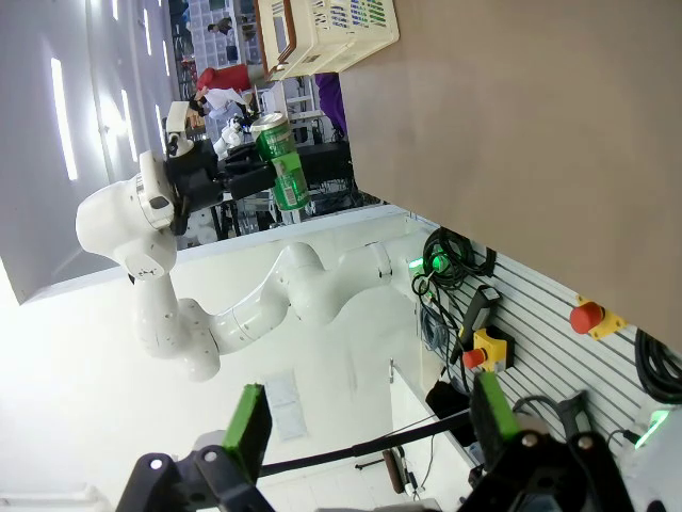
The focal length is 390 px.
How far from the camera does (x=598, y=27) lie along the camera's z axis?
0.817 ft

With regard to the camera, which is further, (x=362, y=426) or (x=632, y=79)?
(x=362, y=426)

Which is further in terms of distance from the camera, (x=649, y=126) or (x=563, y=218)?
(x=563, y=218)

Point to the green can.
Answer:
(279, 160)

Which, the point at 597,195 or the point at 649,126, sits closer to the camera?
the point at 649,126

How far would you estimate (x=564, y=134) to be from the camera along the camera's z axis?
1.170 feet

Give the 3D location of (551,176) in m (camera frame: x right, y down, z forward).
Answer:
(0.259, -0.108, 0.397)

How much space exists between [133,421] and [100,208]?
1.09 m

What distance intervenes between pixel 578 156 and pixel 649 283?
0.15 meters

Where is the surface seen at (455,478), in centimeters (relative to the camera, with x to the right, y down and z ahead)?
(33.1, 55.6, 89.2)

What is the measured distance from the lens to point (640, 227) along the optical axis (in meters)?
0.28

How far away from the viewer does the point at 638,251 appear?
291mm

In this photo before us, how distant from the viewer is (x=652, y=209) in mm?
266

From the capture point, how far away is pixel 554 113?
36.0 centimetres

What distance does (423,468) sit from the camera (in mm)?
1105

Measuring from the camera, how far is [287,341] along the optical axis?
124.0cm

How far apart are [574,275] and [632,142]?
0.18m

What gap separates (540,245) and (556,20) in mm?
278
